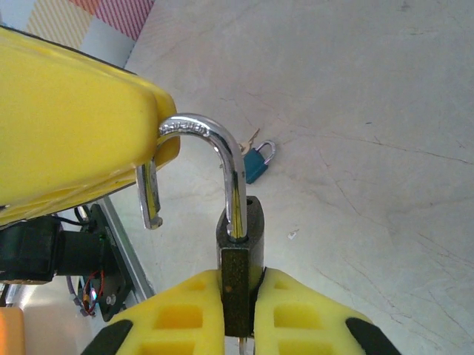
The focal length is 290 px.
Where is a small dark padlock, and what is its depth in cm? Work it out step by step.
Pixel: (255, 163)
Endpoints: (248, 152), (267, 168)
Span in pixels = sqrt((267 - 248)**2 + (168 - 152)**2) = 25 px
Physical span ~ 2.3 cm
Distance from the camera = focal length * physical span / span in pixels = 290 * 2.3 / 25 = 26.7 cm
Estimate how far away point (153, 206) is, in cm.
7.7
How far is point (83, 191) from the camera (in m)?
0.072
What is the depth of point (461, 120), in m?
0.170
